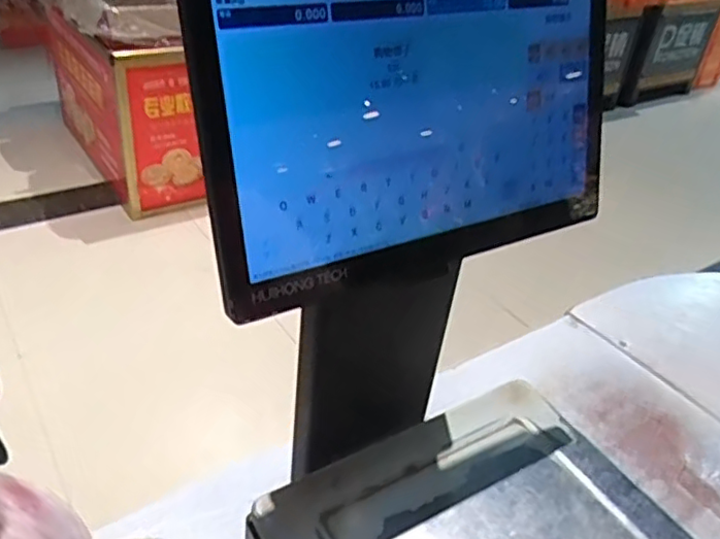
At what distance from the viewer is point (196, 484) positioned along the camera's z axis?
1.852 metres

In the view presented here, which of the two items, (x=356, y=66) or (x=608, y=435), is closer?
(x=356, y=66)

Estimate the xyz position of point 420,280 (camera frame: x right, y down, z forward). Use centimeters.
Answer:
(5.4, 1.0, 58.0)

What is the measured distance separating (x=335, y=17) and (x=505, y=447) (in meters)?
0.460

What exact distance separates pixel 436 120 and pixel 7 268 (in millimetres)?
2186

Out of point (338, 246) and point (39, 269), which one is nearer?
point (338, 246)

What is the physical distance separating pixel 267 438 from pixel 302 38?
5.244ft

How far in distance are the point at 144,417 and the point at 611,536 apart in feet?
5.385

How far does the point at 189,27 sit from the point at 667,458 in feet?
2.820

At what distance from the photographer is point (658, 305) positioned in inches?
43.92

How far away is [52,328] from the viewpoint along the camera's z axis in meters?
2.225

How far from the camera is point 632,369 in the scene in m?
1.023

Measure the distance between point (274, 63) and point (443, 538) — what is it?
1.418ft

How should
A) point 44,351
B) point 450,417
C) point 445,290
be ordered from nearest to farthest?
point 445,290 → point 450,417 → point 44,351

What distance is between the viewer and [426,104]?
19.59 inches

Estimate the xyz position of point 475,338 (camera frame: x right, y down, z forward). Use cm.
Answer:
(41.0, 24.6, 231.3)

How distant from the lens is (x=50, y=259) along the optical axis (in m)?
2.361

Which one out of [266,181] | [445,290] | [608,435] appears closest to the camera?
[266,181]

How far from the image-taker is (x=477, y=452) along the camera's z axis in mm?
665

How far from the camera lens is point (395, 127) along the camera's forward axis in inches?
19.09

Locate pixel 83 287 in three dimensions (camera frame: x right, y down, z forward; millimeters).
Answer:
(-1009, 63, 2338)

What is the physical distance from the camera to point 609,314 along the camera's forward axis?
1.094 m

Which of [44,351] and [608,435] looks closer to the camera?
[608,435]
